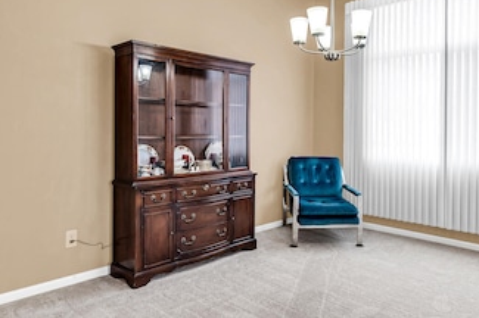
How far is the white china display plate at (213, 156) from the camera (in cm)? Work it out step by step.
Edges: (214, 140), (214, 169)
True span ≈ 30.3 cm
Span in the image = 169 - 140 = 29 px
Focal length ≈ 380 px
Depth = focal length * true span / span in the image = 380 * 30.3 / 29 = 397.0 cm
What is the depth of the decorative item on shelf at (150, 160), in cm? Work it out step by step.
Edges: (148, 144), (148, 176)
True span ≈ 28.9 cm
Span in the image = 176 - 144 = 32 px
Depth = focal length * true span / span in the image = 380 * 28.9 / 32 = 343.2 cm
